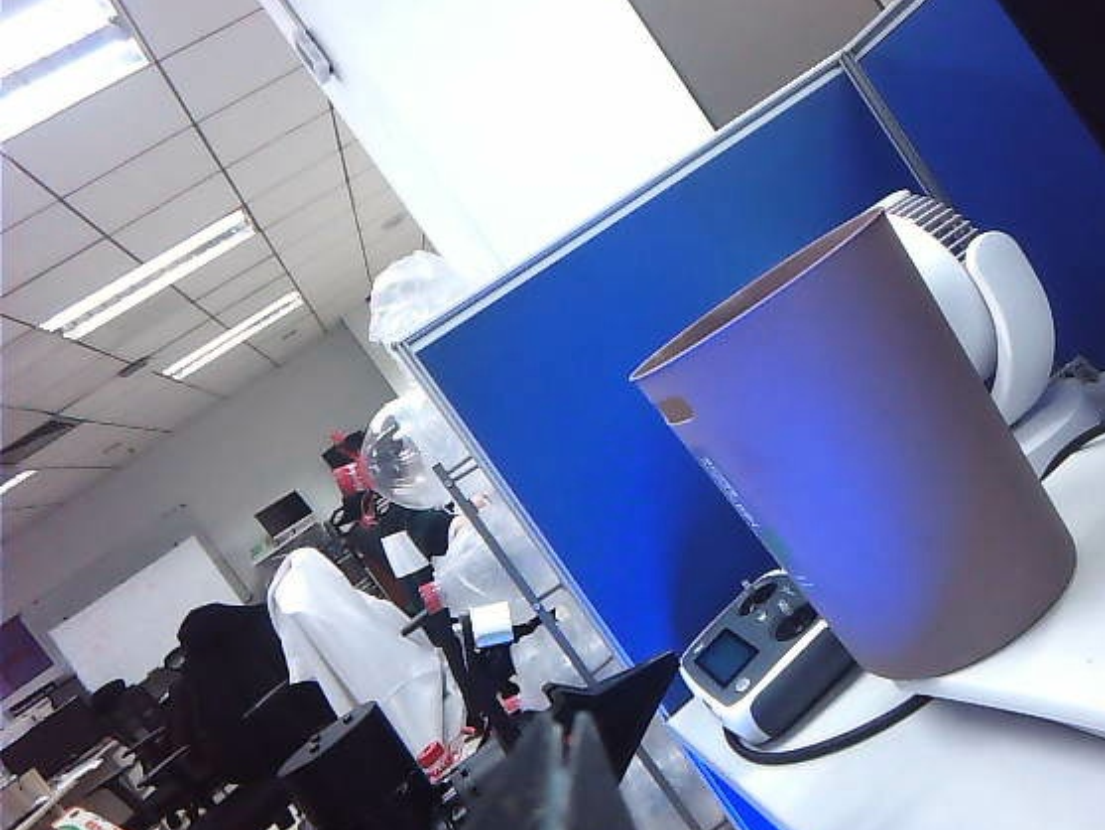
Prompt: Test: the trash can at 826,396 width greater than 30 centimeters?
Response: No.

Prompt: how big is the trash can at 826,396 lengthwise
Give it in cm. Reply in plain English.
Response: Measured along its longest side, the trash can at 826,396 is about 29.8 centimeters.

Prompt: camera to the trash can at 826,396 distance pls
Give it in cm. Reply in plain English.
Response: The trash can at 826,396 sits 51.3 centimeters from the camera.

